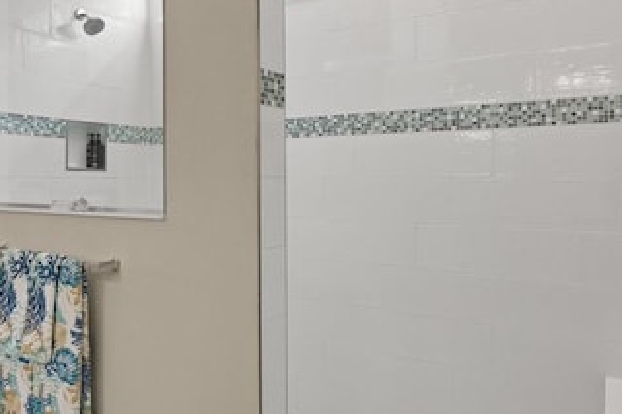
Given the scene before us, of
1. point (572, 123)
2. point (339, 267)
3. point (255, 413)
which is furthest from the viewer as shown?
point (339, 267)

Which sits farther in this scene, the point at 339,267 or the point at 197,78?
the point at 339,267

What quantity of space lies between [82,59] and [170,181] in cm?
82

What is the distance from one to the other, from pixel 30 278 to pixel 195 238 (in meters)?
0.66

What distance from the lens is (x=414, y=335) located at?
230 centimetres

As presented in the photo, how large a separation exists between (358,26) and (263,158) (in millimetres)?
1173

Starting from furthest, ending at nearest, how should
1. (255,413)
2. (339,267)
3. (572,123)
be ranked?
(339,267) → (572,123) → (255,413)

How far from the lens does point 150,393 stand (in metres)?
1.61

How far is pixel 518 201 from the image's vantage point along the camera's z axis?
2093 mm

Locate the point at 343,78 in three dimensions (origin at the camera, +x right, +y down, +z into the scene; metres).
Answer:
(0.13, -0.55, 2.41)

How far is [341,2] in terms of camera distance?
2376mm

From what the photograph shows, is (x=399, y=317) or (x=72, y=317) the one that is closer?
(x=72, y=317)

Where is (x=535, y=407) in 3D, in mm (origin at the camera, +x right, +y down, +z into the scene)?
(761, 687, 2099)

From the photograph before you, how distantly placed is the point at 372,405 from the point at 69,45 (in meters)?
1.89

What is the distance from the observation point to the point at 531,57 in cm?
204

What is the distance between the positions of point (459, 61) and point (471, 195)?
50cm

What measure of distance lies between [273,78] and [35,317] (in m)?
1.08

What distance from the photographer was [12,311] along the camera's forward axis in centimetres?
180

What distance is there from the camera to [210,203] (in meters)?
1.48

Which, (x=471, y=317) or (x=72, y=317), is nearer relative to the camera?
(x=72, y=317)

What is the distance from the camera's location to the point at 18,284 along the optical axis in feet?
5.83

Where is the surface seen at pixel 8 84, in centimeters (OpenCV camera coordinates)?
(-122, -50, 211)

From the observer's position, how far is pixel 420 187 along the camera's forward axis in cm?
227
